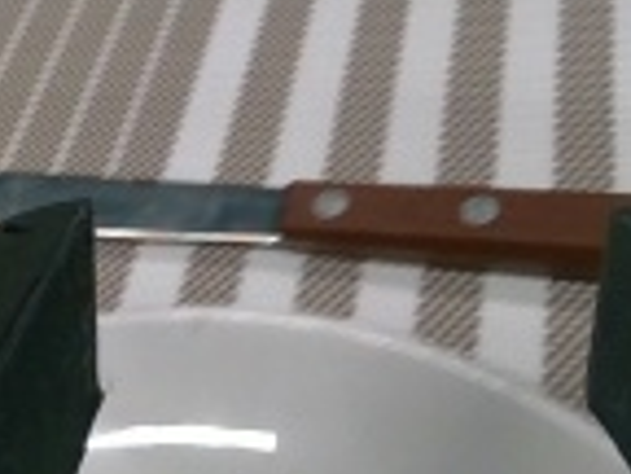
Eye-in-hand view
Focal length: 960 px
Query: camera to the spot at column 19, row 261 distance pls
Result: About 8.4 cm from the camera.
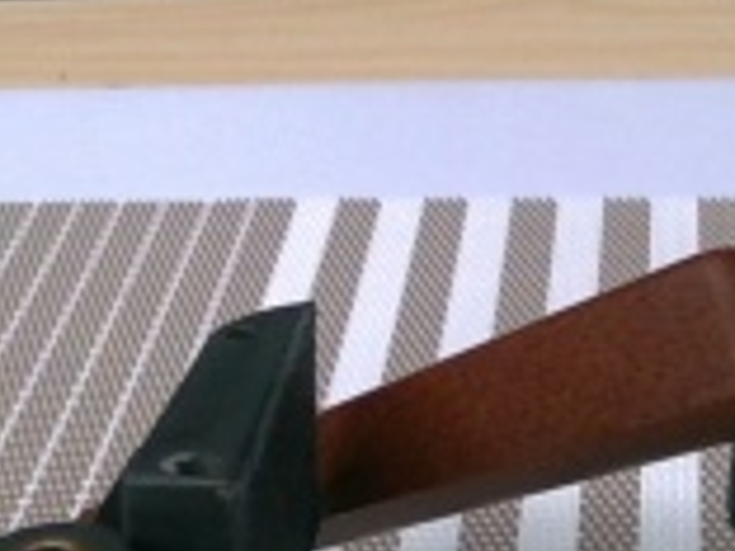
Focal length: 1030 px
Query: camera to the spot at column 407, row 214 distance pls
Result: About 26.2 cm from the camera.
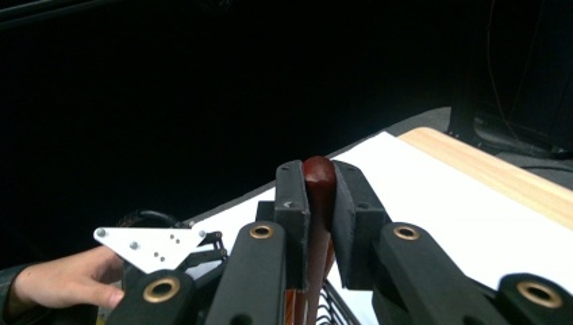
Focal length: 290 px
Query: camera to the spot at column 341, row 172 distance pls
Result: About 9.5 cm from the camera.
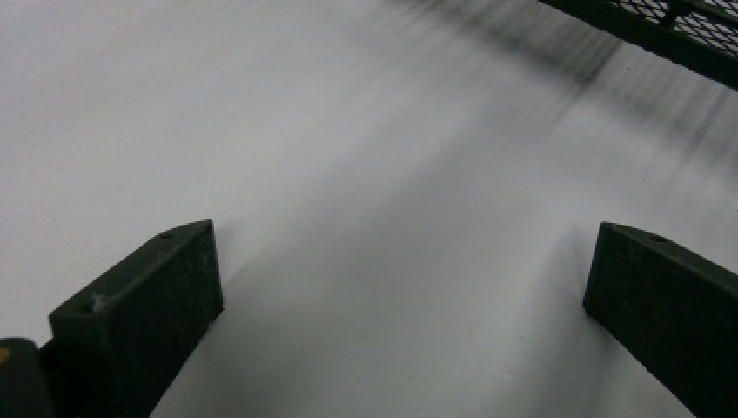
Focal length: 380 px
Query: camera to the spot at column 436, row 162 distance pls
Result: About 14.9 cm from the camera.
